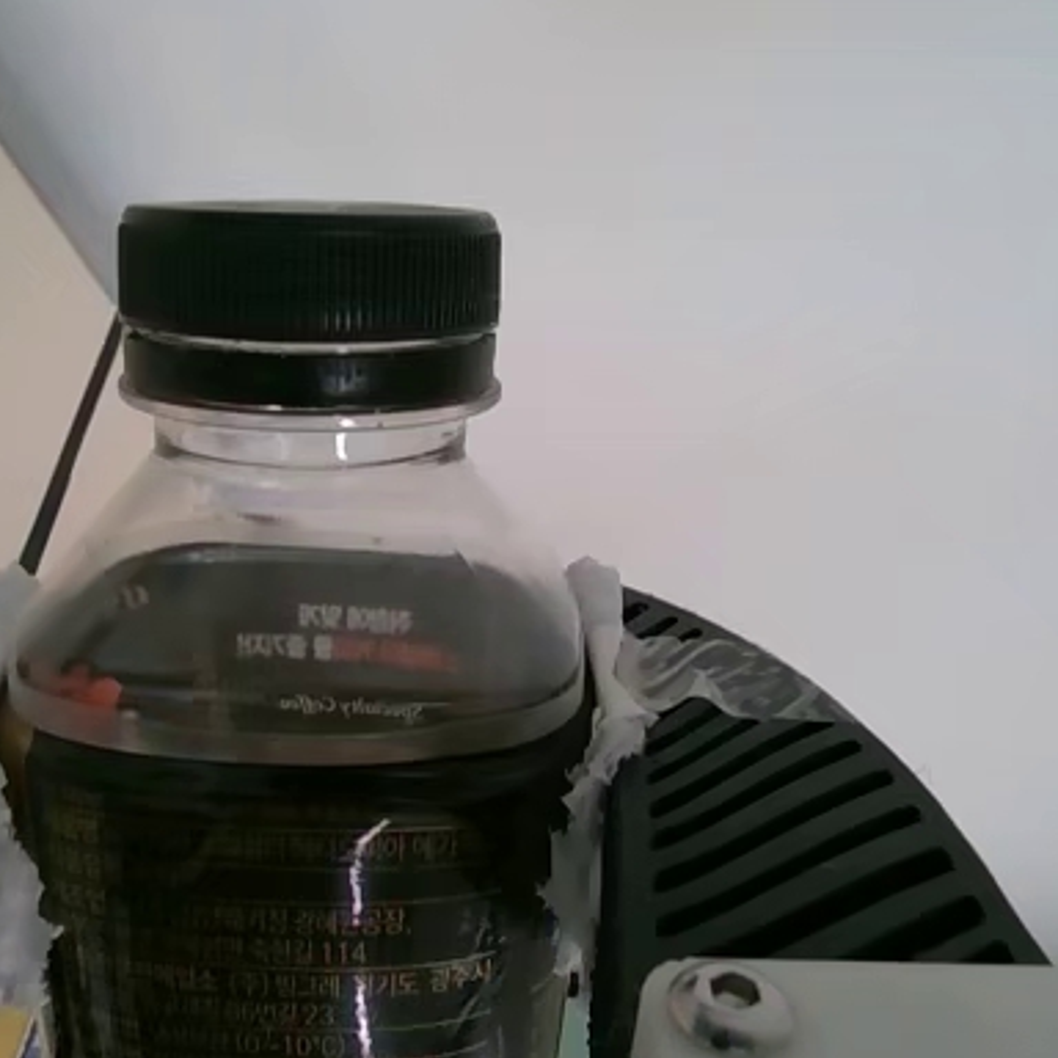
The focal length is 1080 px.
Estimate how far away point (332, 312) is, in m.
0.094
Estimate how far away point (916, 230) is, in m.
0.494
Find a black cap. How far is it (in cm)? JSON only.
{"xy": [323, 285], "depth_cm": 9.3}
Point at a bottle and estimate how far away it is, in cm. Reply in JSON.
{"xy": [293, 731], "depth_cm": 9.0}
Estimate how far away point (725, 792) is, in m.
0.091
